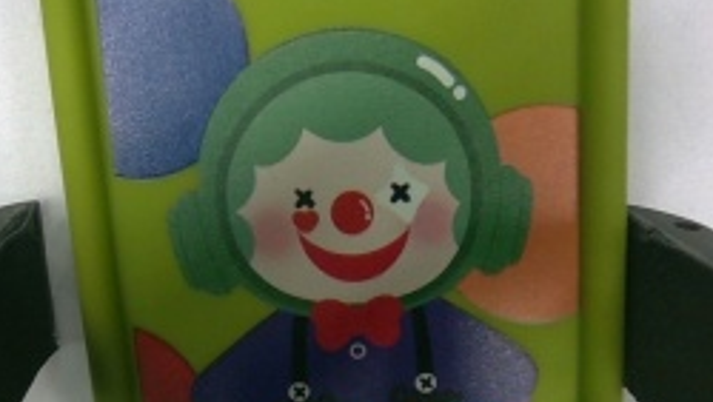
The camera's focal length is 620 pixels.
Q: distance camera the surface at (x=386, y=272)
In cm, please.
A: 8.2 cm
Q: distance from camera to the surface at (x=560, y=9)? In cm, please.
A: 7.8 cm
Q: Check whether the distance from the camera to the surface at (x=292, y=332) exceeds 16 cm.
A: no
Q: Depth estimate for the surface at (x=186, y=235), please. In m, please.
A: 0.081 m
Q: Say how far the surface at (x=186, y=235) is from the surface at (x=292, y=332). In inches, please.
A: 0.8 in
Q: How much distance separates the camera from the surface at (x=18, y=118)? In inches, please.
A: 3.5 in
